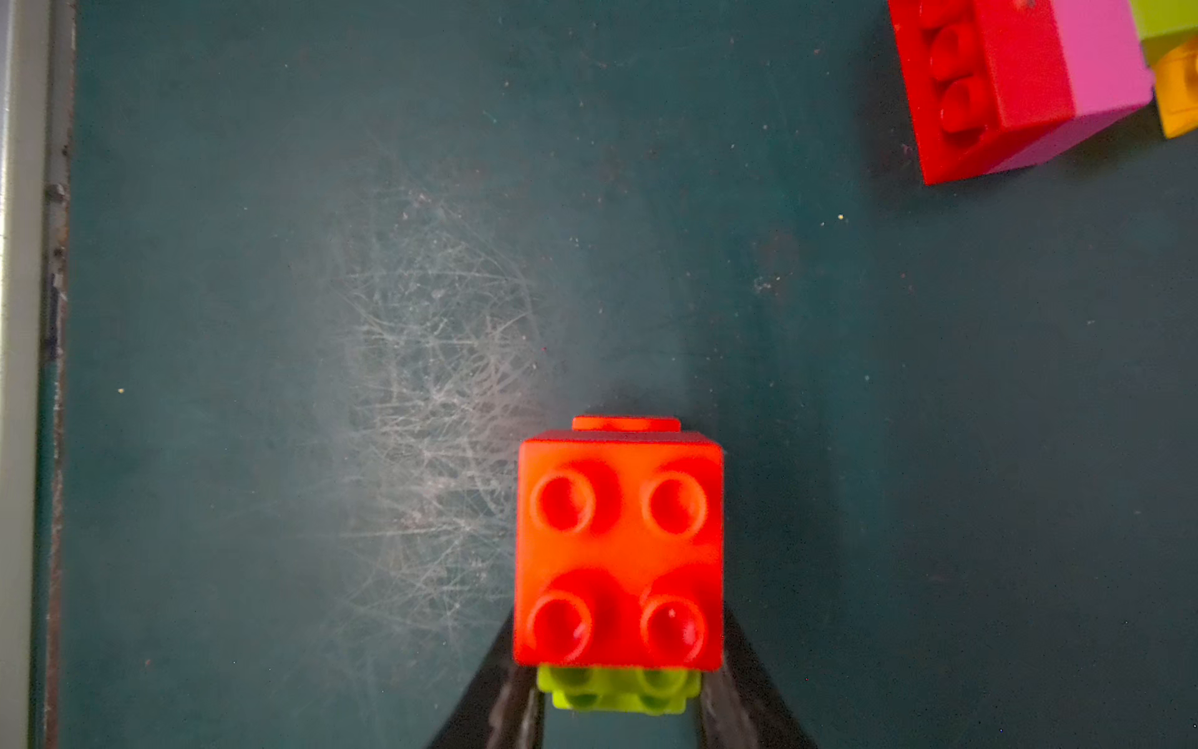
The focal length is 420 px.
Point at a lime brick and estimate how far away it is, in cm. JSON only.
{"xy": [619, 694], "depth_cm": 7.8}
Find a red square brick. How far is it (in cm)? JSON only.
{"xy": [619, 552], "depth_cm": 7.0}
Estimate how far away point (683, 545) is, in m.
0.070
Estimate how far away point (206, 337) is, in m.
0.152
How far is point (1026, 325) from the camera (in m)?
0.138
